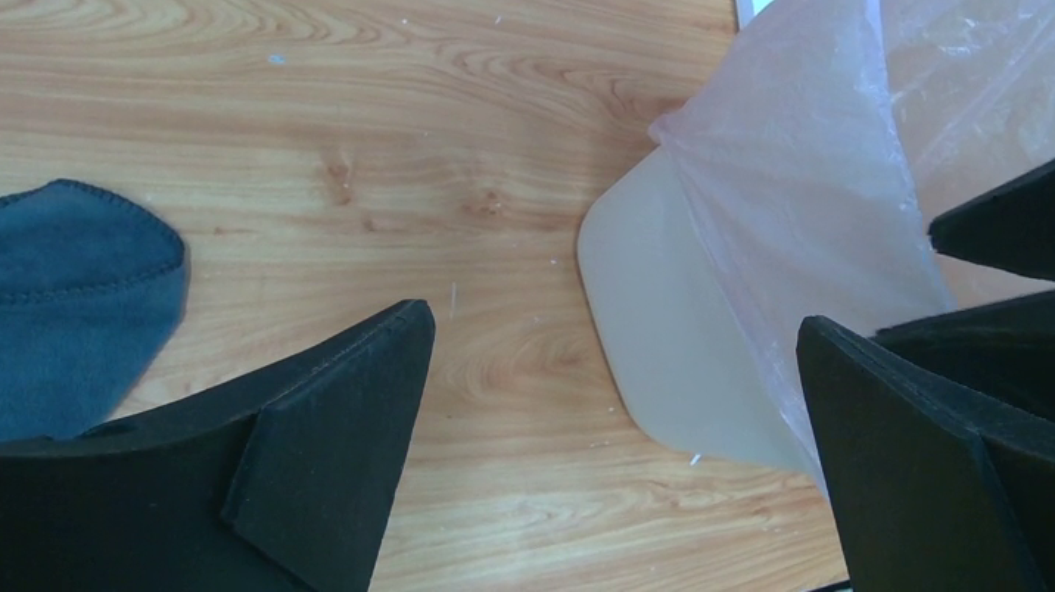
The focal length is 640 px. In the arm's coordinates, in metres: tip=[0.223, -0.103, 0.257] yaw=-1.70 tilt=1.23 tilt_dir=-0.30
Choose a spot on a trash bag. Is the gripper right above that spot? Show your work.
Trash bag: pixel (974, 36)
Spot straight below the gripper: (425, 396)
Error right in the image ≈ 0.192 m
Error up in the image ≈ 0.158 m
Image right, in the arm's axes = (cos(yaw), sin(yaw)) = (cos(-1.70), sin(-1.70)) = (-0.129, -0.992)
Image up, in the arm's axes = (-sin(yaw), cos(yaw)) = (0.992, -0.129)
Move = error right × image right + error up × image up = 0.192 × (-0.129, -0.992) + 0.158 × (0.992, -0.129) = (0.132, -0.211) m
Target = tip + move = (0.223, -0.103) + (0.132, -0.211) = (0.355, -0.314) m
Length of the move = √(0.132² + (-0.211)²) = 0.249 m
Lined up (within 0.02 m)? 0.249 ≥ 0.02, so no
